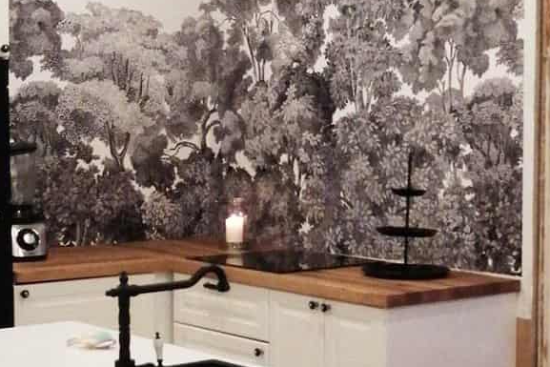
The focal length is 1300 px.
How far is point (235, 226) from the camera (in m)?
5.305
